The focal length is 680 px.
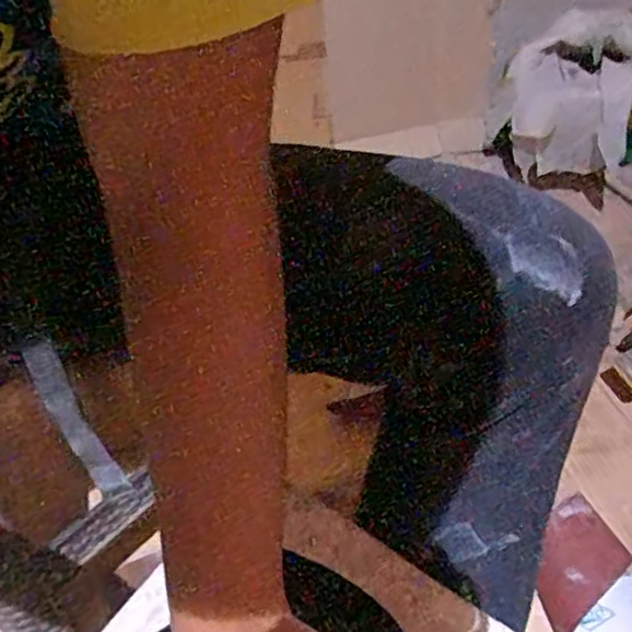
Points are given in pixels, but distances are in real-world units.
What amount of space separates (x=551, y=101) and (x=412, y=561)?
1.010 meters

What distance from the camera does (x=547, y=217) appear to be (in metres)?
0.357

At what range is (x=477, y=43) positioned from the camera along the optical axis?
1.330 metres

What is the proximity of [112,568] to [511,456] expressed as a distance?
0.669 metres

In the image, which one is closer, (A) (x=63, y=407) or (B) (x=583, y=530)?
(A) (x=63, y=407)

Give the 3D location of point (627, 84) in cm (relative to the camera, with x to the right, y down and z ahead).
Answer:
(51.9, -38.6, 109.9)

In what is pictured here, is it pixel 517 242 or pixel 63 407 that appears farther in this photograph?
pixel 63 407

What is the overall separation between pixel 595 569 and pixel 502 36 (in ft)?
3.215

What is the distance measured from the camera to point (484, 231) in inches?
14.05

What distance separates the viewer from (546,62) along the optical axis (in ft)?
3.974

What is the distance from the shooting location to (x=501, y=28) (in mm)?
1279

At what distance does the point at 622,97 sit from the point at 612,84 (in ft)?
0.104

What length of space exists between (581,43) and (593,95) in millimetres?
98

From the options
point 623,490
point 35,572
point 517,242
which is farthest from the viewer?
point 623,490

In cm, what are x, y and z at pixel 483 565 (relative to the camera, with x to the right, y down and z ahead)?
(11.3, 16.8, 44.8)

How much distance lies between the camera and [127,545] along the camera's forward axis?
0.906 meters

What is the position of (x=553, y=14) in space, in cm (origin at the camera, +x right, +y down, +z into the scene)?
(42.8, -54.2, 119.7)

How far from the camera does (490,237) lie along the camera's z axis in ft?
1.165

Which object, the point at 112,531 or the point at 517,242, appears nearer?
the point at 517,242

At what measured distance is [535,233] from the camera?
35.1 cm

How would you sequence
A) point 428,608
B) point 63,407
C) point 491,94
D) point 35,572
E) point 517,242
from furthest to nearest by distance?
1. point 491,94
2. point 35,572
3. point 63,407
4. point 428,608
5. point 517,242

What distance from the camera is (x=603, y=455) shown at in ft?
3.069

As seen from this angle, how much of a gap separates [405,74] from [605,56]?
0.449 metres
